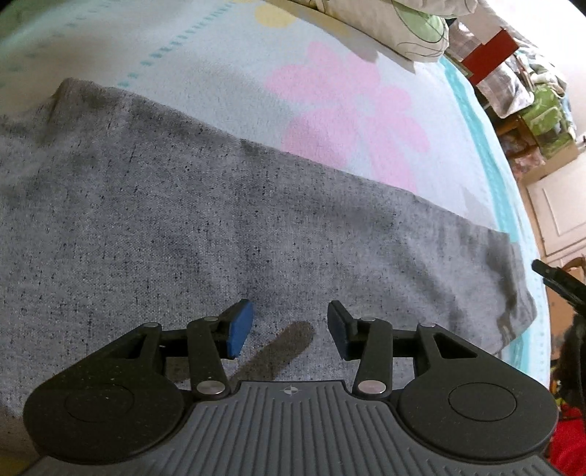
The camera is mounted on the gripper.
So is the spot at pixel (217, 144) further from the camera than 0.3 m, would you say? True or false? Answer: False.
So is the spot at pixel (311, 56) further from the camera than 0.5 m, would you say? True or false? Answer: False.
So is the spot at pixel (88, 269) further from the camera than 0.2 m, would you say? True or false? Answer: False.
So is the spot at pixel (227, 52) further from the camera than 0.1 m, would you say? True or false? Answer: True.
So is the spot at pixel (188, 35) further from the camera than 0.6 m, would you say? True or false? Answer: False.
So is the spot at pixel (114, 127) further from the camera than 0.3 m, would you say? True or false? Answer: False.
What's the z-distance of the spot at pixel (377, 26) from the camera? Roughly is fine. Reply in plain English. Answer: The range from the camera to the spot at pixel (377, 26) is 0.39 m.
